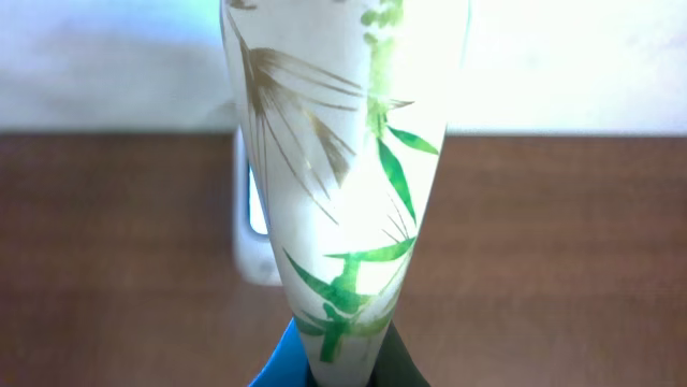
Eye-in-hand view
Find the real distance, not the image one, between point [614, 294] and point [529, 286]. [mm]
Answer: Around 70 millimeters.
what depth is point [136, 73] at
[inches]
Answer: Around 11.3 inches.
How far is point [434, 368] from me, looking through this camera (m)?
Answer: Around 0.269 meters.
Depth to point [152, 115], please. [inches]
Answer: Around 13.7 inches.
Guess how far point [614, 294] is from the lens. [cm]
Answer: Around 28.6 centimeters.
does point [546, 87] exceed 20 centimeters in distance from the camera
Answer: Yes.
